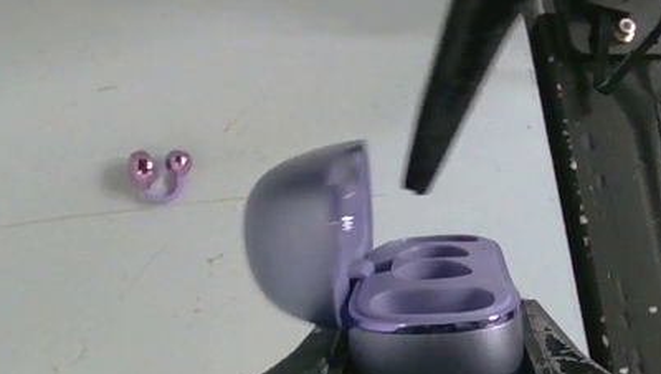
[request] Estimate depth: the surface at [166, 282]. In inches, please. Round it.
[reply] approx. 14 inches
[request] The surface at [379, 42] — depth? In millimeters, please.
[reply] approx. 408 millimeters
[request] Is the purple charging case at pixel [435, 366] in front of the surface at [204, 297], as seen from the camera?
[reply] yes
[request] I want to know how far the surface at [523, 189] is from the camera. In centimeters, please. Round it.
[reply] approx. 38 centimeters
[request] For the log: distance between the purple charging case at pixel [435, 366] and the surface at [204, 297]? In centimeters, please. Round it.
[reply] approx. 26 centimeters
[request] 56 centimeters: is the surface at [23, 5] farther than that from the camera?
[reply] no
